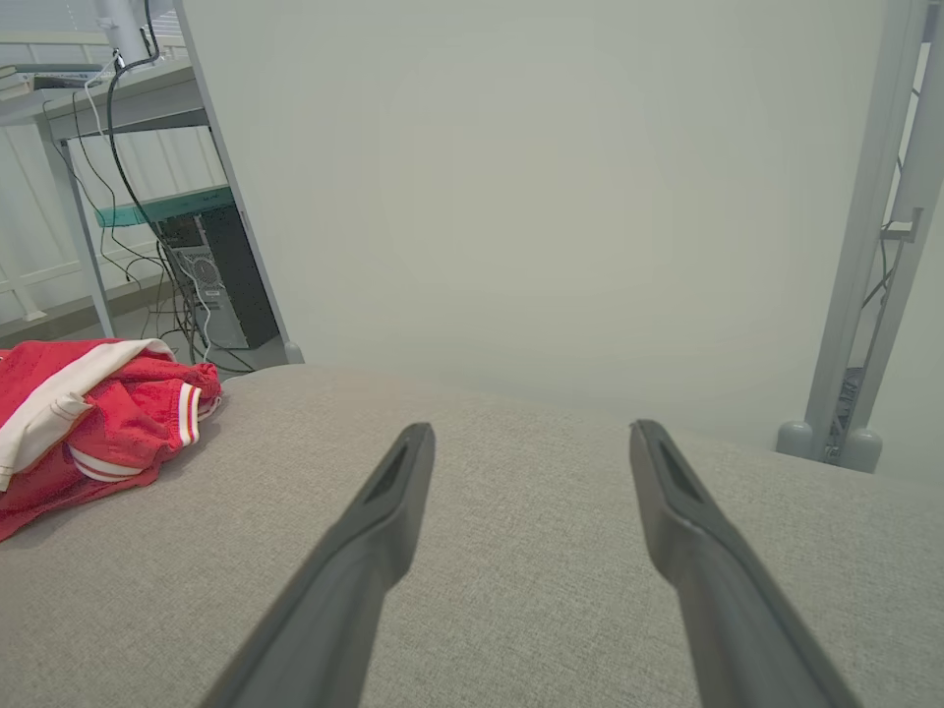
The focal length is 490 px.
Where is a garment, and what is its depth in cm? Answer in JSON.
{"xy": [60, 419], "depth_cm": 33.9}
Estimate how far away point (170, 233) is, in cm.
149.2
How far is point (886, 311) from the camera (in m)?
0.523
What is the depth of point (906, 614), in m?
0.234
